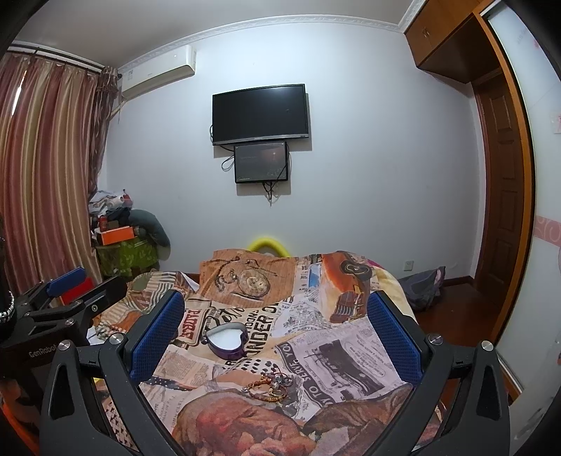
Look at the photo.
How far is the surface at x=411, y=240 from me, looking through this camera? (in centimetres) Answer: 155 centimetres
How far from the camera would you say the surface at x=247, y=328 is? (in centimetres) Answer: 52 centimetres
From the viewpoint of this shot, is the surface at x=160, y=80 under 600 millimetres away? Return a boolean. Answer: false
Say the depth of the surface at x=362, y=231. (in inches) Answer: 63 inches
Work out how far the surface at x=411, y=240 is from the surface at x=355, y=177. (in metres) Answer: 0.73 metres
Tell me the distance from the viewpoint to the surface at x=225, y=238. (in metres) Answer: 1.76 metres
